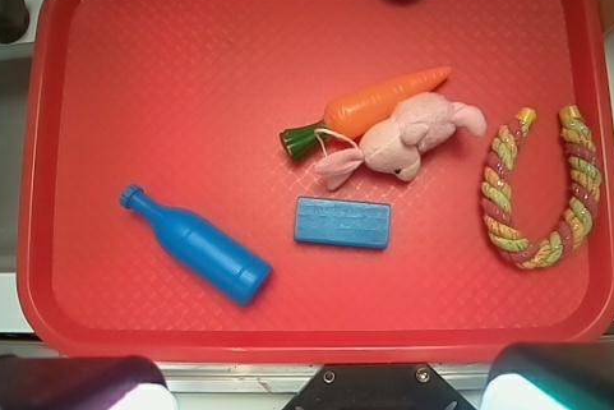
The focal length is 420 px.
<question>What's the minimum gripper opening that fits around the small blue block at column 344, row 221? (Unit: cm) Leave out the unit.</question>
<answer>3.3</answer>
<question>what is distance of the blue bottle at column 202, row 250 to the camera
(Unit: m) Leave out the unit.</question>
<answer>0.297</answer>
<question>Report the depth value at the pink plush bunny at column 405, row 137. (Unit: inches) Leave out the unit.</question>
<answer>11.4</answer>
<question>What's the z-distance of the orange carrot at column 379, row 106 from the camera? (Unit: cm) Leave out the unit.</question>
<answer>30.4</answer>
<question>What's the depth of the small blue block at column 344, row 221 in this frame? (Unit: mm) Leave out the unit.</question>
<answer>308</answer>
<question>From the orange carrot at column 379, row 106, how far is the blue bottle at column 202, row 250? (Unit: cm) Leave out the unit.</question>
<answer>16.4</answer>
